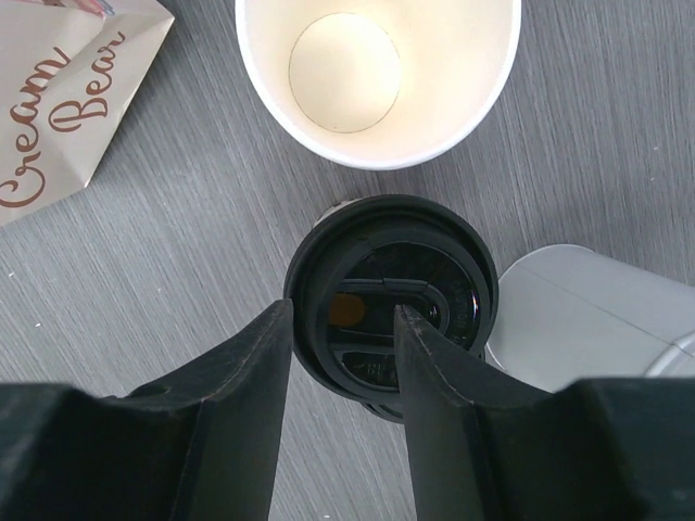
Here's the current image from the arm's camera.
Compute the depth of the surface at (198, 321) in camera coordinates. In cm, please. Answer in a sentence.
Answer:
Measured from the camera, the surface at (198, 321) is 27.7 cm away.
Which is the more distant of the surface at (114, 497) and the surface at (558, 333)? Answer in a sentence.
Answer:
Of the surface at (114, 497) and the surface at (558, 333), the more distant from the viewpoint is the surface at (558, 333).
Could you estimate how far the surface at (501, 255) is from the camera (cm)? Answer in a sentence.
Answer:
The estimated depth of the surface at (501, 255) from the camera is 29.1 cm.
Would the surface at (428, 437) be more than 20 cm from the camera in this shot?
Answer:
No
Give me the direct distance from the surface at (501, 255) to the surface at (280, 278). In cm, please. Answer in a sentence.
Answer:
The vector from the surface at (501, 255) to the surface at (280, 278) has a length of 15.0 cm.
How far is the surface at (558, 333) from the surface at (428, 437) (cm)? Answer in a sentence.
Answer:
The surface at (558, 333) and the surface at (428, 437) are 16.8 cm apart.
